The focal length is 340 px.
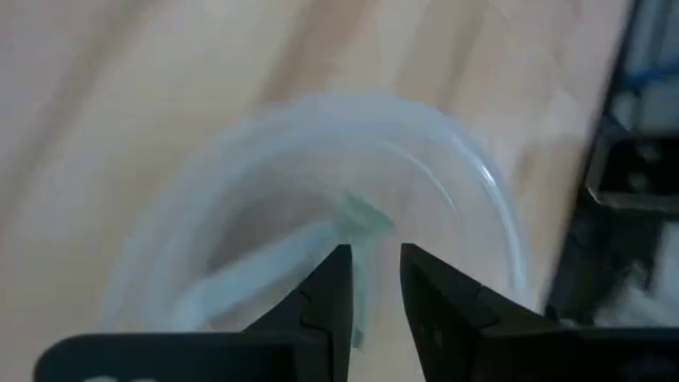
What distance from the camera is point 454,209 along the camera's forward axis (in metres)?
0.162

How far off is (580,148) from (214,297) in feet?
0.728

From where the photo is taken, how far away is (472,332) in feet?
0.194

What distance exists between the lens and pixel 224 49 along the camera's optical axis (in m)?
0.112

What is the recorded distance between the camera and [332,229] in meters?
0.133

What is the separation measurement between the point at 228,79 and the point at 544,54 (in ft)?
0.574

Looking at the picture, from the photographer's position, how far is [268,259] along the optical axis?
4.76 inches

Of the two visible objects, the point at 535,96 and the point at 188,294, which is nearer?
the point at 188,294

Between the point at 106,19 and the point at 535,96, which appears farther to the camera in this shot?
the point at 535,96

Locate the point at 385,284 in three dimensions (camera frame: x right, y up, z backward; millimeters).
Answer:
(18, -38, -145)

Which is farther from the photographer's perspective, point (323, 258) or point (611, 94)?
point (611, 94)

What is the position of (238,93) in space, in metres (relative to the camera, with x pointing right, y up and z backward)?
(-0.035, 0.033, -0.114)

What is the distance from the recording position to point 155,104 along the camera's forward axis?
0.338ft

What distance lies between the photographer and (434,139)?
0.509 feet

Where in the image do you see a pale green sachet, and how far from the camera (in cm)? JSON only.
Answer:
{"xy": [361, 218], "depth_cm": 13.8}

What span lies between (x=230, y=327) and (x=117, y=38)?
0.095 m

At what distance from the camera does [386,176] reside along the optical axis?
144 millimetres
